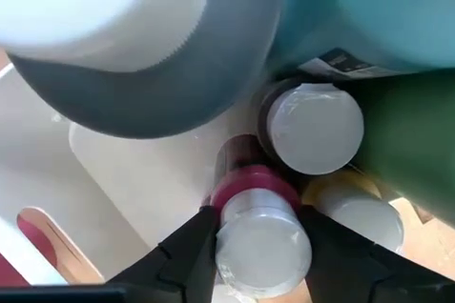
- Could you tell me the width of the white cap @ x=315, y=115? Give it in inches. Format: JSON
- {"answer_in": 1.1}
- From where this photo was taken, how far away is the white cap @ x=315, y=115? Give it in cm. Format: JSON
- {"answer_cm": 8.8}
